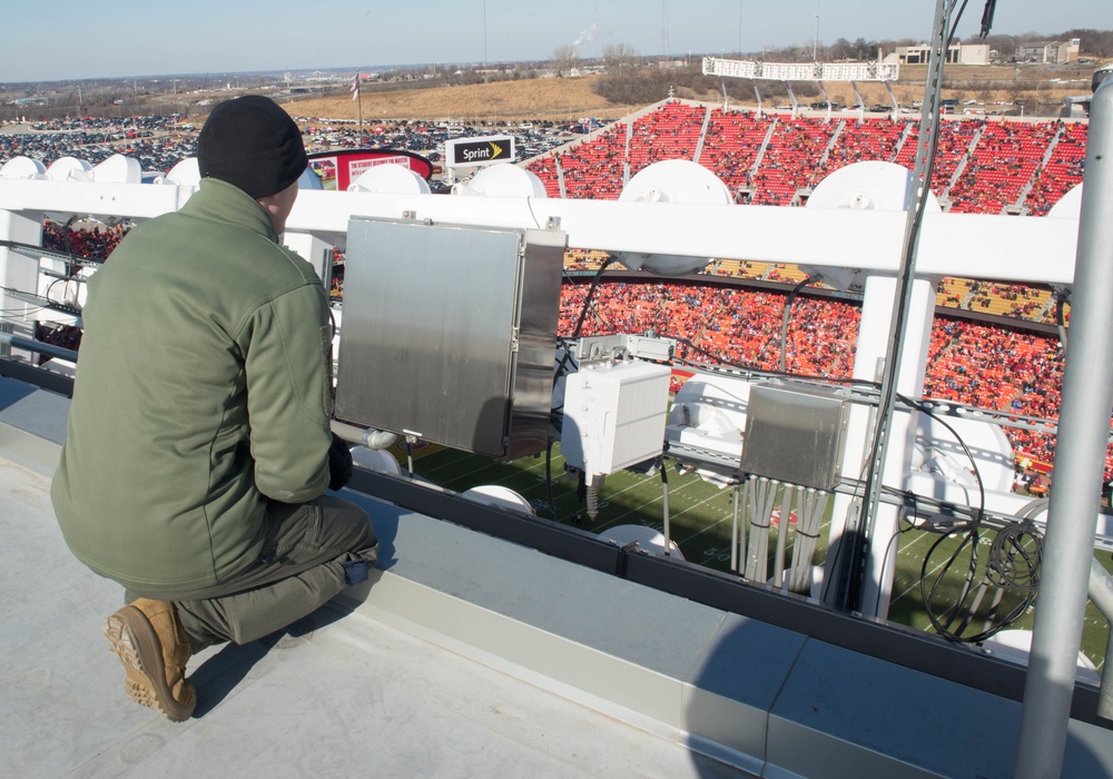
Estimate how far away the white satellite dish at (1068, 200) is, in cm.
332.0
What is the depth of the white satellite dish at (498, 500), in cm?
374.2
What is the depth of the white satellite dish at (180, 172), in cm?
681.2
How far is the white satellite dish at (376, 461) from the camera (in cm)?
496.5
